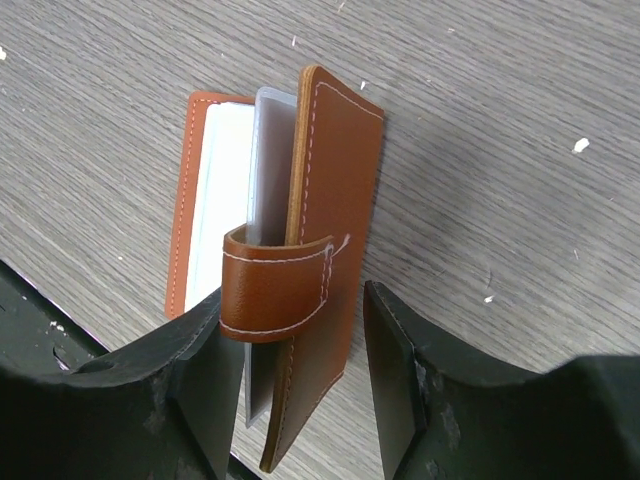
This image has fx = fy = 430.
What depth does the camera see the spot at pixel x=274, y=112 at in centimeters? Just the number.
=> 11.0
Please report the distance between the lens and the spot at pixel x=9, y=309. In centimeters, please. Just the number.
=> 23.6
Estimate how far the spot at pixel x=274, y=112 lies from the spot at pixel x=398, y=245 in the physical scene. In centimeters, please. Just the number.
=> 8.1
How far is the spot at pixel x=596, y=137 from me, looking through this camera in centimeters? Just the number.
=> 14.8
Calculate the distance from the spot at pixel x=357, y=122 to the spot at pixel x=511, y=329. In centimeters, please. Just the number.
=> 9.5
